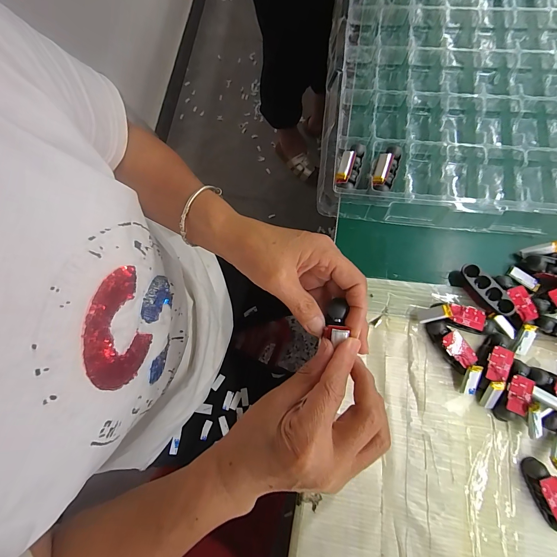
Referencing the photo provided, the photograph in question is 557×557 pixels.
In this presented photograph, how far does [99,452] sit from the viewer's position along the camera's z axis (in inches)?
8.89

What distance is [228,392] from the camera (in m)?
0.469

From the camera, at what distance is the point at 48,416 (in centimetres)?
18.7

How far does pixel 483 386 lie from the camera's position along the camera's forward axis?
1.014 feet

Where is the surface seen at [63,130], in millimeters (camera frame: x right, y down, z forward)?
(-147, -102, 204)

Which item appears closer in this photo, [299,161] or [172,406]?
[172,406]

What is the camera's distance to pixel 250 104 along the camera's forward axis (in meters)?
1.306

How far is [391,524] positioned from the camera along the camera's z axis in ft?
0.959

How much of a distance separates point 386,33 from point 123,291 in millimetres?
502

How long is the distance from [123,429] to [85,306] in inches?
4.46

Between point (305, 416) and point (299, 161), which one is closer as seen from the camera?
point (305, 416)

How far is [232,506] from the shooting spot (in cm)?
22.3

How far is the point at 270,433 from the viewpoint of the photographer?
0.665ft

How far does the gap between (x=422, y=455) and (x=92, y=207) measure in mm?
375

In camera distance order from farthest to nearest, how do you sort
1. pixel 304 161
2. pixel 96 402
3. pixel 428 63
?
1. pixel 304 161
2. pixel 428 63
3. pixel 96 402

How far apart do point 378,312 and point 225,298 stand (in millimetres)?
242

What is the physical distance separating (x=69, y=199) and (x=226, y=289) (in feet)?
0.982

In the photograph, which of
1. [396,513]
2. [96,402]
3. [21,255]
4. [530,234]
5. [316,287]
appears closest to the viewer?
[21,255]

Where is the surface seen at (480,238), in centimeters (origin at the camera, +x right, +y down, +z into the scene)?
(24.3, -4.9, 35.7)

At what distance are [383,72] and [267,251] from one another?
0.365 meters

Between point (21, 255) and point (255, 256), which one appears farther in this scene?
point (255, 256)

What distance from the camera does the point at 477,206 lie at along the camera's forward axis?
33.3 centimetres

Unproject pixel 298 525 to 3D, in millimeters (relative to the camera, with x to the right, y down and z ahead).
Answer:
(20, 247, 297)
